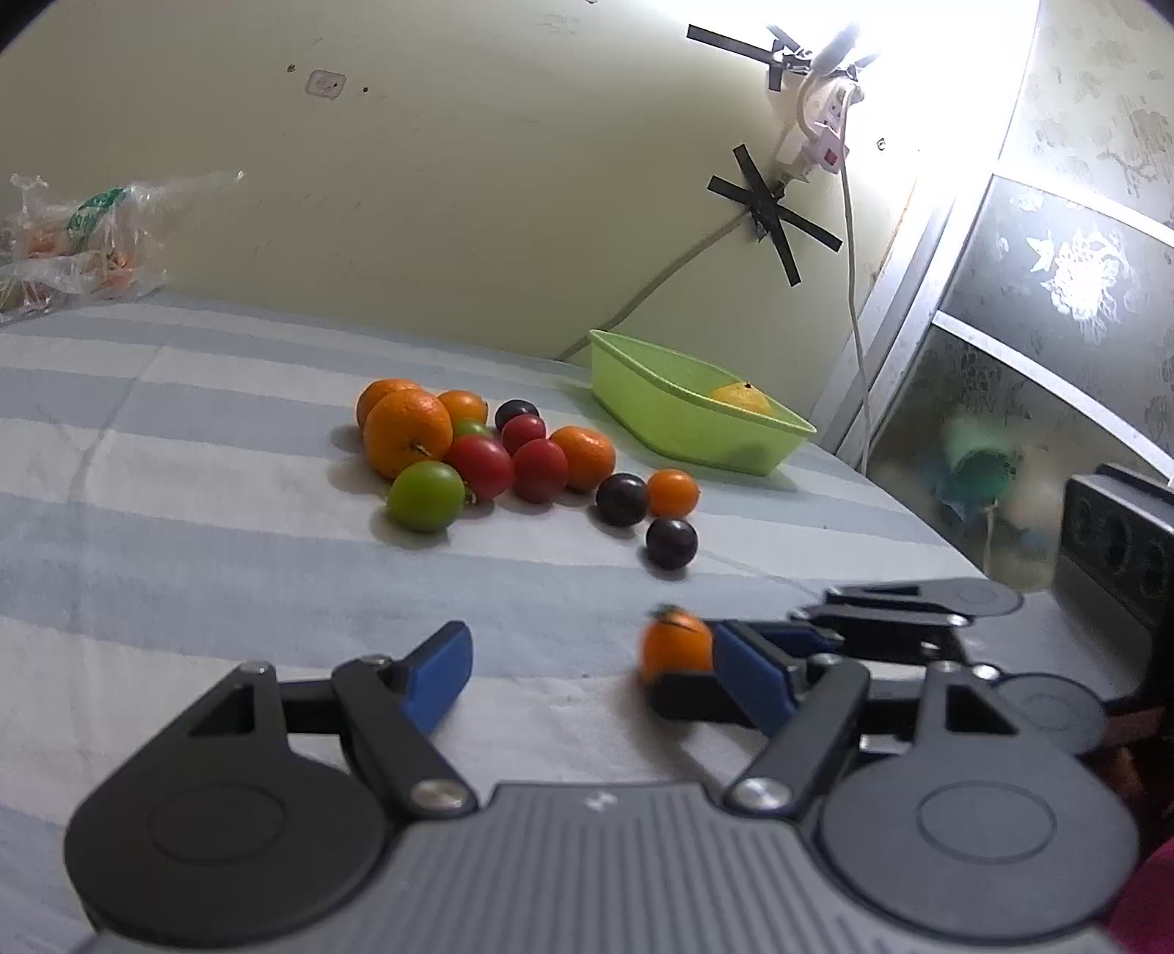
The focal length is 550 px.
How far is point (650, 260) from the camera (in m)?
0.560
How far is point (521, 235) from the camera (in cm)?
49.3
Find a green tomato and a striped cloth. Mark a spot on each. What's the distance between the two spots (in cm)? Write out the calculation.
Green tomato: at (425, 498), depth ≈ 20.4 cm
Striped cloth: at (193, 518), depth ≈ 16.2 cm
Offset across the image ≈ 8.4 cm
Depth offset = 20.4 - 16.2 = 4.2 cm
Distance = √(offset across the image² + depth offset²) = √(8.4² + 4.2²) = 9.4 cm
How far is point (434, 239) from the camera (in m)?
0.461
